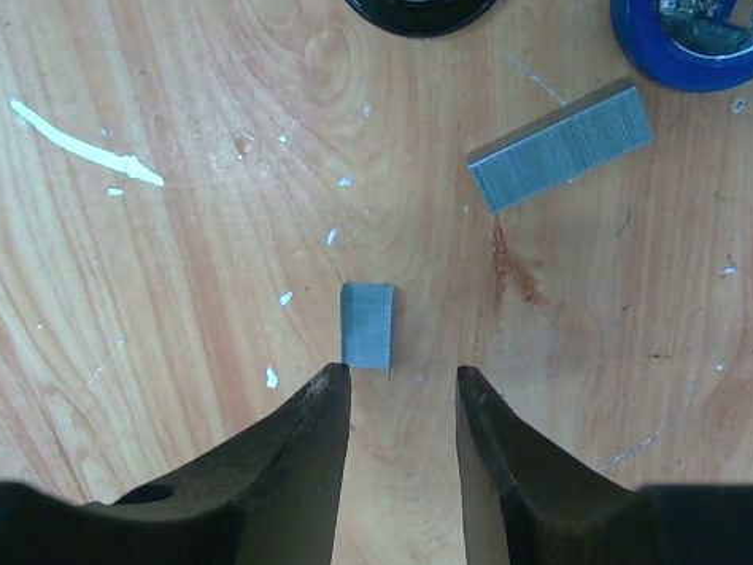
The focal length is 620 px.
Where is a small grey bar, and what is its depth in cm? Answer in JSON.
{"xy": [602, 126], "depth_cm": 12.4}
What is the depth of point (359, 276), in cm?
15.1
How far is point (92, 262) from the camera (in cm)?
15.0
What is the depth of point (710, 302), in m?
0.153
